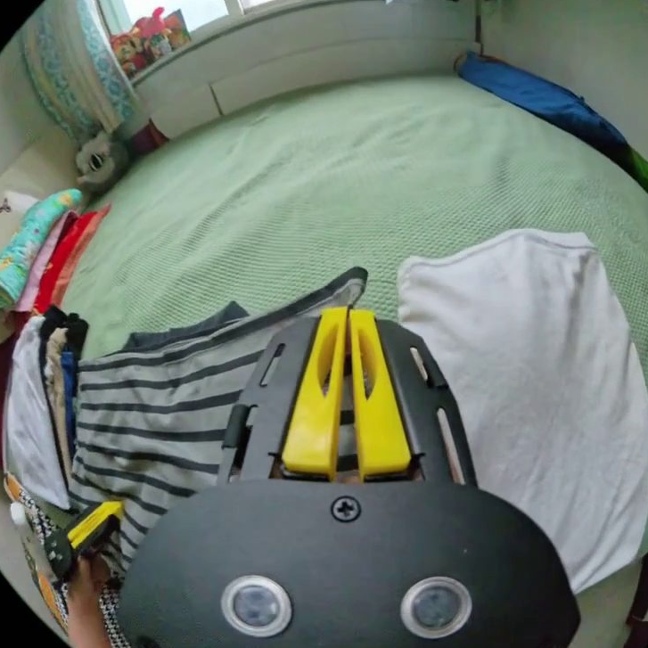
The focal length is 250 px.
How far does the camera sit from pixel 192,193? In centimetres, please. It's roughly 52.1 cm from the lens.
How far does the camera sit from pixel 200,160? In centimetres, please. It's roughly 63.9 cm from the lens.
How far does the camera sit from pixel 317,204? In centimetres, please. It's roughly 36.0 cm from the lens.
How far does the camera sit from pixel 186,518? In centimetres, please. It's roughly 4.4 cm from the lens.
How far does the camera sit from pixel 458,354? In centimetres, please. It's roughly 14.4 cm from the lens.
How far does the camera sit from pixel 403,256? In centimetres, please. It's roughly 27.6 cm from the lens.
